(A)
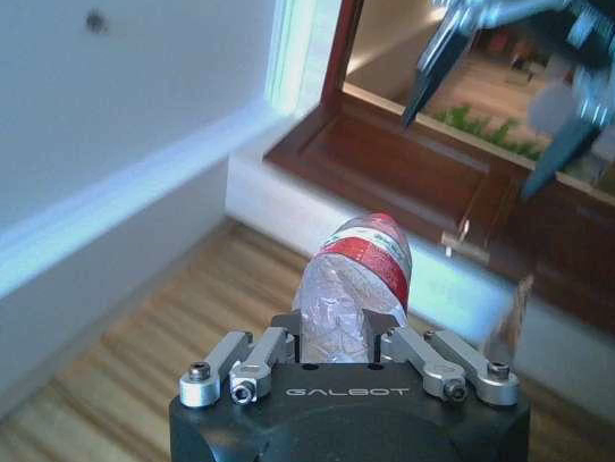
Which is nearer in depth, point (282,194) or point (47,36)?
point (47,36)
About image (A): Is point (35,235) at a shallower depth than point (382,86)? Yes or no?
yes
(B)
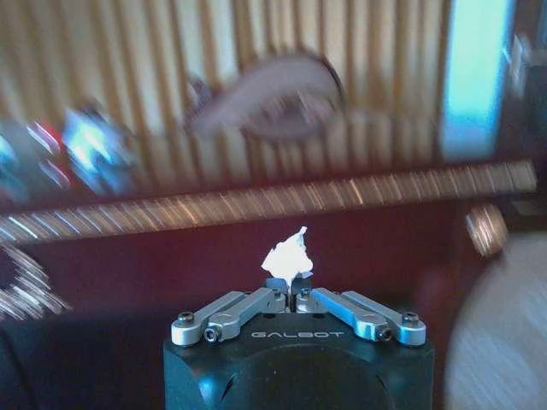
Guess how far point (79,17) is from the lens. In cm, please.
209 centimetres
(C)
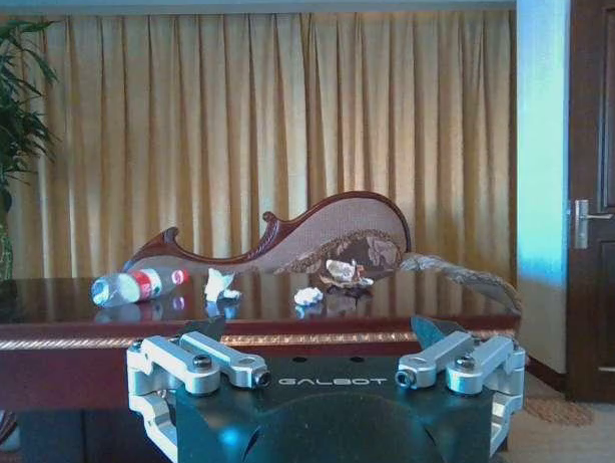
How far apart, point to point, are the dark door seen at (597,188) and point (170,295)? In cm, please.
204 centimetres
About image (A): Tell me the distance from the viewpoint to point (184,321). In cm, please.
185 centimetres
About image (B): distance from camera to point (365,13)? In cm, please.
230 centimetres
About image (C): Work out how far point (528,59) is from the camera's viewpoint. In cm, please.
228 centimetres
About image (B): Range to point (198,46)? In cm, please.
222 centimetres
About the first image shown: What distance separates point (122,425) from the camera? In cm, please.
152 centimetres
